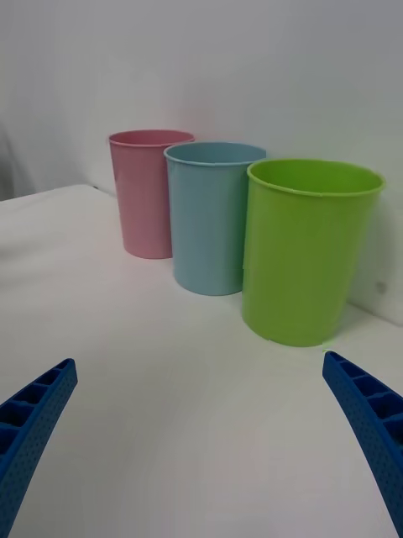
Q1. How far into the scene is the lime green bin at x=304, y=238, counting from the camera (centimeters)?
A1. Approximately 38 centimeters.

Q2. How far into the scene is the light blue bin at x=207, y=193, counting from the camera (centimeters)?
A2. Approximately 46 centimeters.

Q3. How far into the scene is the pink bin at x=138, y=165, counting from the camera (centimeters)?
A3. Approximately 57 centimeters.

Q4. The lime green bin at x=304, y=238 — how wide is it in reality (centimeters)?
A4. Approximately 14 centimeters.

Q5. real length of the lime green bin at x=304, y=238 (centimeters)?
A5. Approximately 26 centimeters.

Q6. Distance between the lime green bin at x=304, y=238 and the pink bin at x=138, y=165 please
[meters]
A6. Approximately 0.33 meters.

